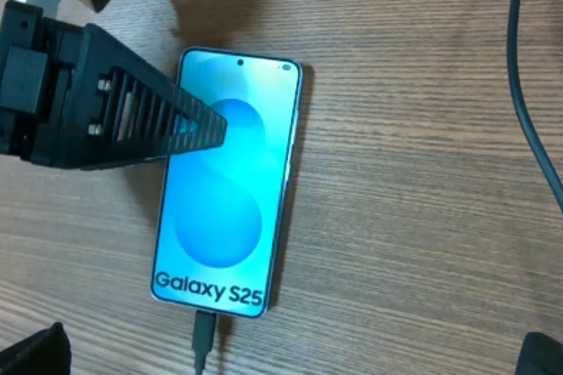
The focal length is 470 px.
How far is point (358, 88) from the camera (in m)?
0.246
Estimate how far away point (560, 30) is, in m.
0.208
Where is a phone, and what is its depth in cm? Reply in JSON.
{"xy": [227, 182], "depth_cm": 26.1}
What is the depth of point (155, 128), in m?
0.230
